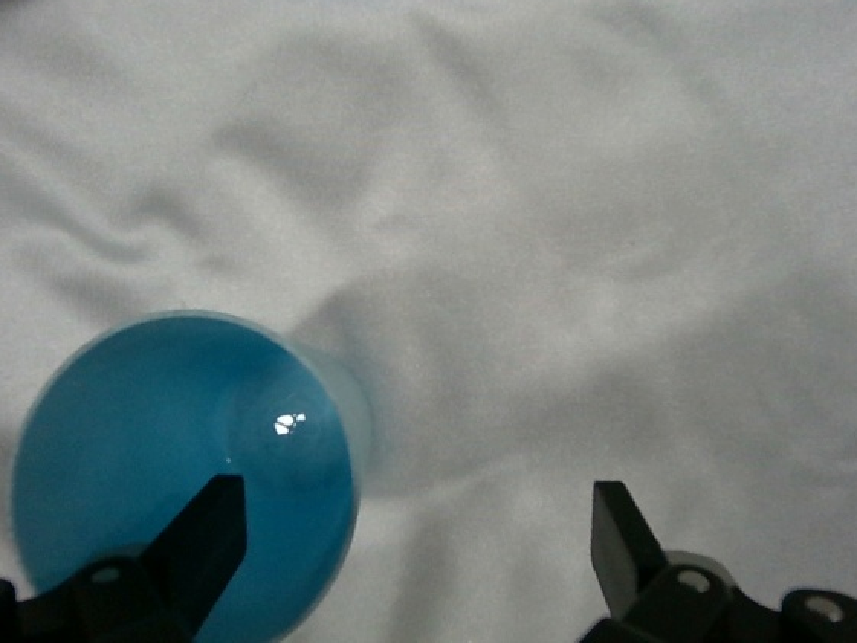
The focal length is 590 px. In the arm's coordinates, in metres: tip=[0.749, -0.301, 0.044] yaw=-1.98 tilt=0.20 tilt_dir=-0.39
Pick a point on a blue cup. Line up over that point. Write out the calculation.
Blue cup: at (179, 399)
Where the gripper would land: (428, 475)
Error right in the image ≈ -0.075 m
Error up in the image ≈ 0.029 m
Image right, in the arm's axes = (cos(yaw), sin(yaw)) = (cos(-1.98), sin(-1.98)) = (-0.398, -0.917)
Image up, in the arm's axes = (-sin(yaw), cos(yaw)) = (0.917, -0.398)
Move = error right × image right + error up × image up = -0.075 × (-0.398, -0.917) + 0.029 × (0.917, -0.398) = (0.056, 0.057) m
New position = tip + move = (0.749, -0.301) + (0.056, 0.057) = (0.805, -0.244) m
Distance to move = √(0.056² + 0.057²) = 0.080 m
Lined up to begin with (within 0.02 m)? 0.080 ≥ 0.02, so no
